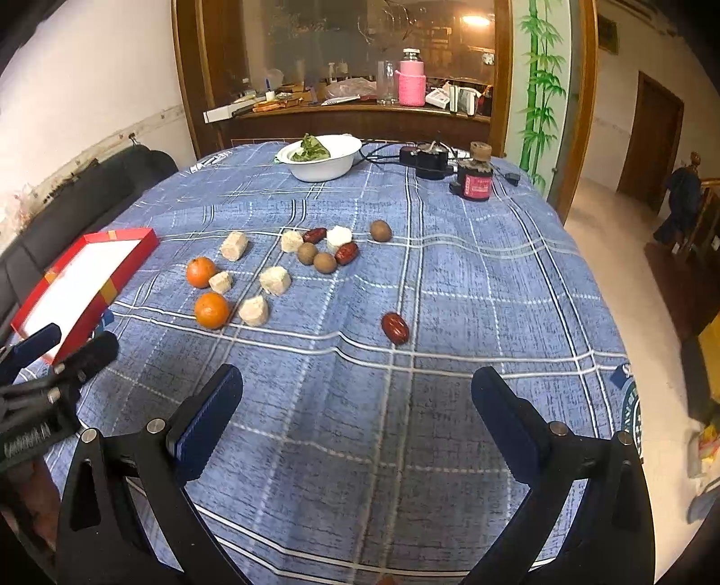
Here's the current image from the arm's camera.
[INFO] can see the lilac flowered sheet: No.
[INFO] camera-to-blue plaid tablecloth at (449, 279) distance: 258 mm.
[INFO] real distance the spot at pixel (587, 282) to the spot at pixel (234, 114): 1219 mm.
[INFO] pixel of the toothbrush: Not found.
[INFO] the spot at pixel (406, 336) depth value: 204 mm.
